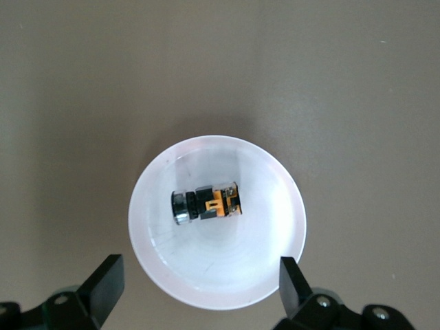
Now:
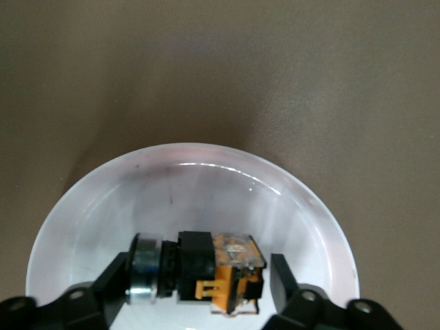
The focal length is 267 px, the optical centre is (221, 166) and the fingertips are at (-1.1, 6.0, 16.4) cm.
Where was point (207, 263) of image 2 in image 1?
[208, 193]
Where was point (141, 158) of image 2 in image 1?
[168, 155]
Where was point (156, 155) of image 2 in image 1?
[175, 151]
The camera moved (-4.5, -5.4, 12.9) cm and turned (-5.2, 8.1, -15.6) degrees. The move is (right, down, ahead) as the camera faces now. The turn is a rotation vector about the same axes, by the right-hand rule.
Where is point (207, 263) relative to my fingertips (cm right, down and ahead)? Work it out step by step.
In image 1: (208, 193)
Lens distortion: small
Corrected for the turn = (208, 193) rotated by (5.2, -8.1, 15.6) degrees = (167, 159)
Disparity in y = 159 − 263 = -104 px
Pixels from centre = 159 − 166 = -7 px
Depth = (focal length × move down − pixels from centre × move ahead) / disparity = (267 × (-5.4) − (-7) × 12.9) / (-104) = (-1441.8 − (-90.3)) / (-104) = -1351.5 / (-104) = 13.0 cm
Right of the camera = (x − centre x) × depth / focal length = (207 − 221) × 13.0 / 267 = -0.7 cm
Down from the camera = (y − centre y) × depth / focal length = (263 − 166) × 13.0 / 267 = 4.7 cm
Offset = (right, down, depth) − fingertips = (-0.7, 4.7, 13.0) − (-1.1, 6.0, 16.4) = (0.4, -1.3, -3.4) cm
Between the fingers? maybe
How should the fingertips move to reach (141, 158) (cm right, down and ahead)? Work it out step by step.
In image 1: (168, 155)
Lens distortion: small
Corrected for the turn = (168, 155) rotated by (5.2, -8.1, 15.6) degrees = (136, 110)
Disparity in y = 110 − 158 = -48 px
Pixels from centre = 110 − 166 = -56 px
Depth = (focal length × move down − pixels from centre × move ahead) / disparity = (267 × (-5.4) − (-56) × 12.9) / (-48) = (-1441.8 − (-722.4)) / (-48) = -719.4 / (-48) = 15.0 cm
Right of the camera = (x − centre x) × depth / focal length = (141 − 221) × 15.0 / 267 = -4.5 cm
Down from the camera = (y − centre y) × depth / focal length = (158 − 166) × 15.0 / 267 = -0.4 cm
Offset = (right, down, depth) − fingertips = (-4.5, -0.4, 15.0) − (-1.1, 6.0, 16.4) = (-3.4, -6.4, -1.4) cm
Between the fingers? no
